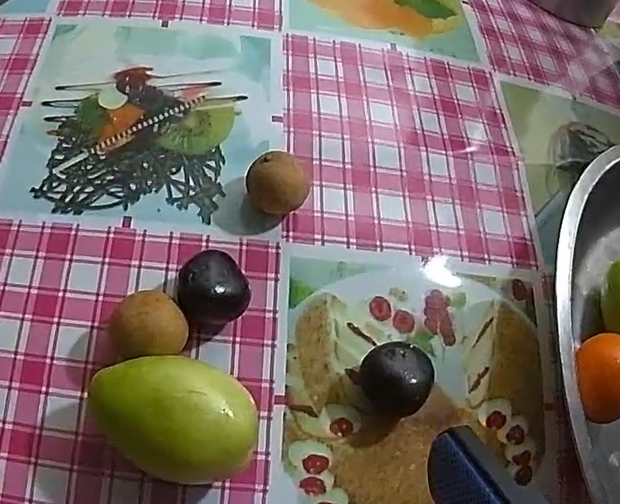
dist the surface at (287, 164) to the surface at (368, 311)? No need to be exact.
63 mm
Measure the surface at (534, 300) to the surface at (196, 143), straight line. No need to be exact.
162 mm
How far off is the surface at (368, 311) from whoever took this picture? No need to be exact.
204 mm
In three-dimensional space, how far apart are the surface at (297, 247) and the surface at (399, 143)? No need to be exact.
76 mm
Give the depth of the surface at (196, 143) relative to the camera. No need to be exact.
220 mm
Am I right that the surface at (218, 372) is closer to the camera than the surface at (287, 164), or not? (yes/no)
yes
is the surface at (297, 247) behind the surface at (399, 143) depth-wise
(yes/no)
no
